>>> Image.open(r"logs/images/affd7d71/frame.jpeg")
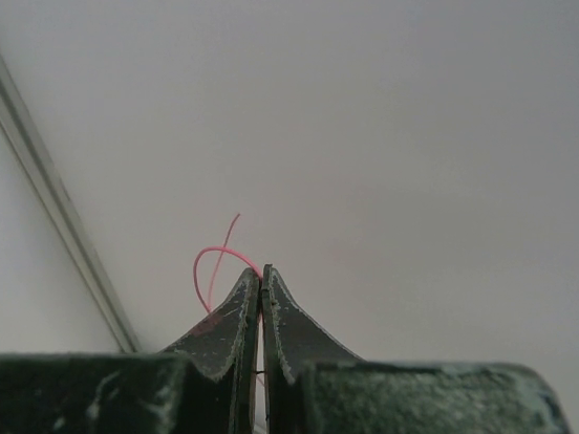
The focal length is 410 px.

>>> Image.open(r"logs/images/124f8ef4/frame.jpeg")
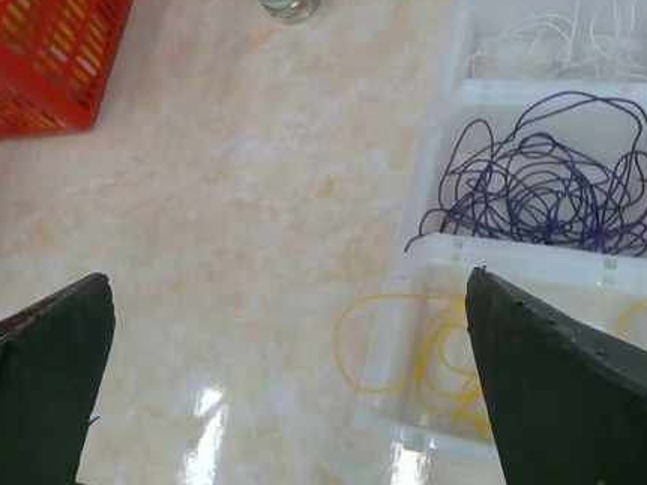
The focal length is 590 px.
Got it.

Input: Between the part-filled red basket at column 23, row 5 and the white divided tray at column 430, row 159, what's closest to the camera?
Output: The part-filled red basket at column 23, row 5 and the white divided tray at column 430, row 159 differ in depth, and the closer of them is the white divided tray.
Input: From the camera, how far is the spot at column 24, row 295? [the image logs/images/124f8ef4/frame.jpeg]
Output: The estimated depth of the spot at column 24, row 295 from the camera is 58.6cm.
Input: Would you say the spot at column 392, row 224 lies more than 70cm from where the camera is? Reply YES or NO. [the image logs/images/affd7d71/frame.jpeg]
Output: NO
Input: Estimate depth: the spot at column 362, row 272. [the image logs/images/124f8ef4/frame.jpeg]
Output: The distance between the camera and the spot at column 362, row 272 comes out to 48.1cm.
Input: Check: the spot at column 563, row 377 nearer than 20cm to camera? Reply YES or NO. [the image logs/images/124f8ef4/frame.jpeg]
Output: YES
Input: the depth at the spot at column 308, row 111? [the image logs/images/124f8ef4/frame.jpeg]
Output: The range from the camera to the spot at column 308, row 111 is 55.6cm.
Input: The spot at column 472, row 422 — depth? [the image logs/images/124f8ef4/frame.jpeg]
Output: In camera coordinates, the spot at column 472, row 422 has a depth of 41.0cm.
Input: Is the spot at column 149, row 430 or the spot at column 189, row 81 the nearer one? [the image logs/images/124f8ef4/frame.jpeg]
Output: Depth-wise, of the spot at column 149, row 430 and the spot at column 189, row 81, the nearer is the spot at column 149, row 430.
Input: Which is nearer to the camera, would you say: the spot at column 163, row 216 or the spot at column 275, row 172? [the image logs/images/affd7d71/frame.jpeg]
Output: Between the spot at column 163, row 216 and the spot at column 275, row 172, the one closer to the camera is the spot at column 275, row 172.
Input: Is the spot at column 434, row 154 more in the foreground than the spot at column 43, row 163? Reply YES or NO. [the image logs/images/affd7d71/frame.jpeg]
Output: YES
